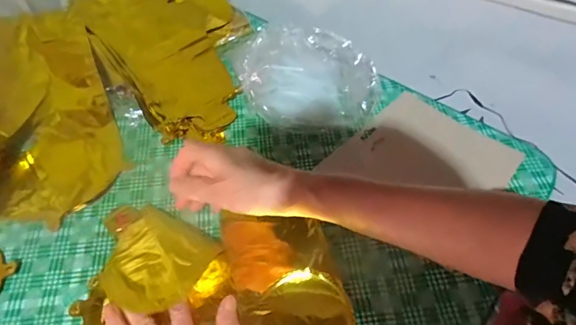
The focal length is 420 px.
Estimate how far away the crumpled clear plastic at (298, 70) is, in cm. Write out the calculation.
Opposite edges: (237, 76), (377, 76)
Physical size: about 18.9 cm
Apparent size = 377 - 237 = 140 px
Distance = focal length * physical size / apparent size = 420 * 18.9 / 140 = 56.7 cm
